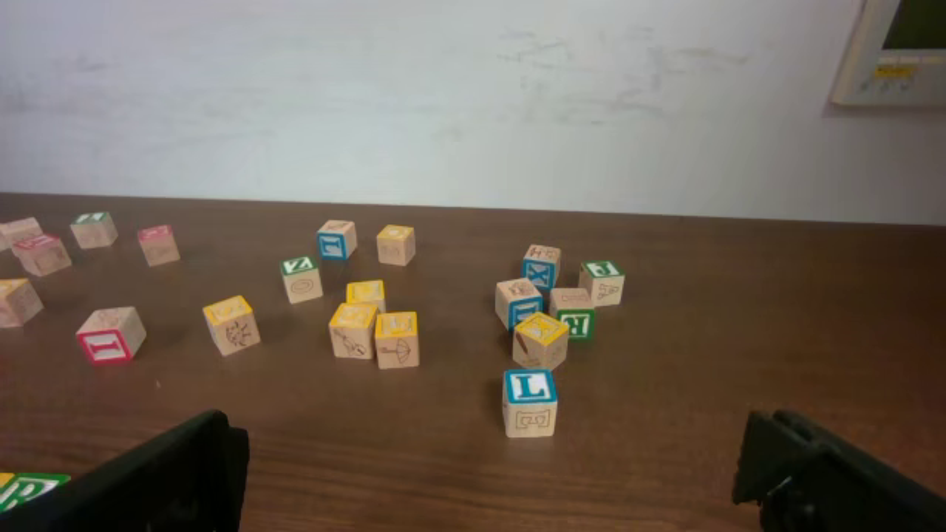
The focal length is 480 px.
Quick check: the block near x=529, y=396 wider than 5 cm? no
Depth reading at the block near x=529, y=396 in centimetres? about 29.5 cm
